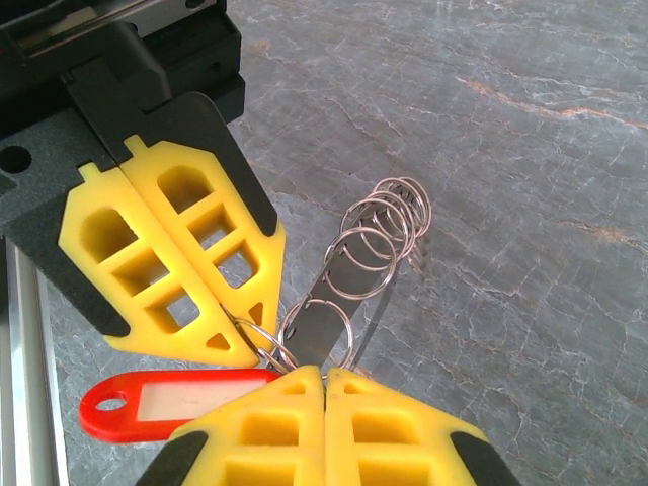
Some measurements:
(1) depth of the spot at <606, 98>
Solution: around 308 mm
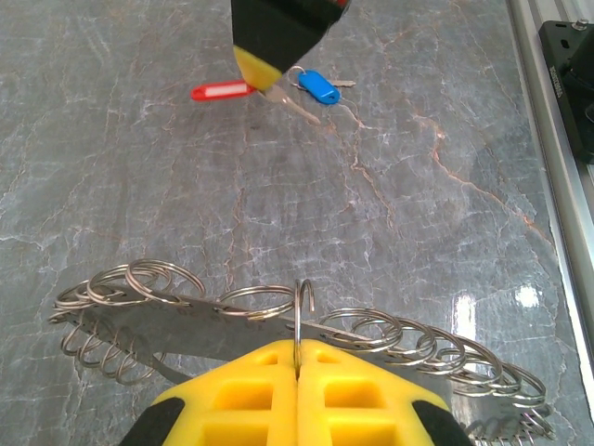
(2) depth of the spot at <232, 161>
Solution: around 289 mm
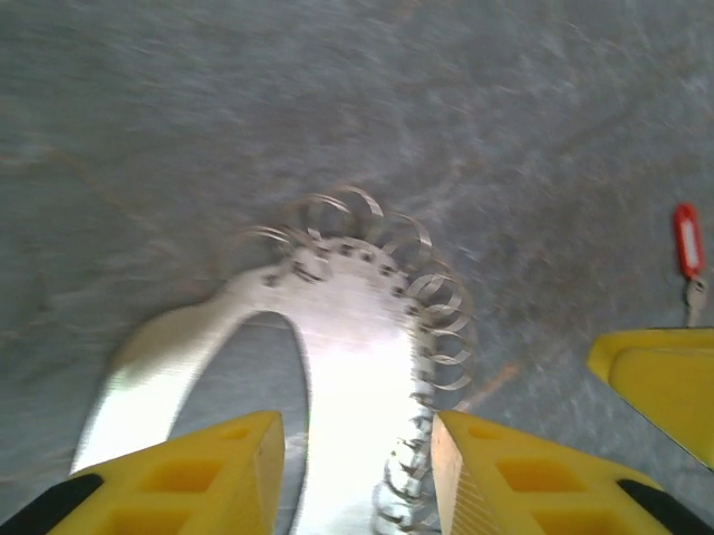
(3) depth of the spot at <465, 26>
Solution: around 177 mm
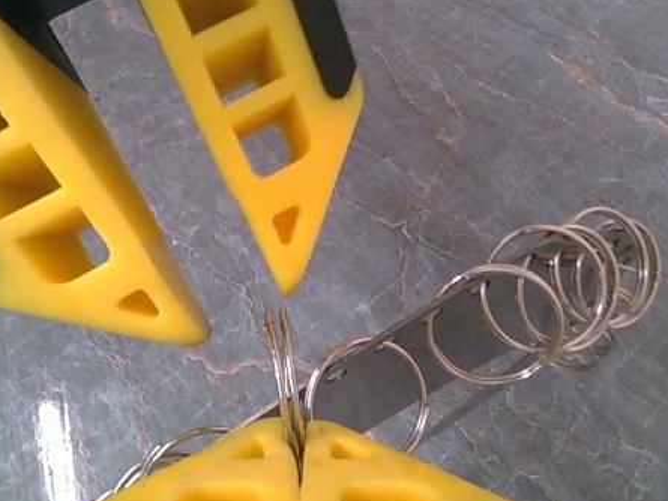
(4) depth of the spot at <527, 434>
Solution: around 258 mm
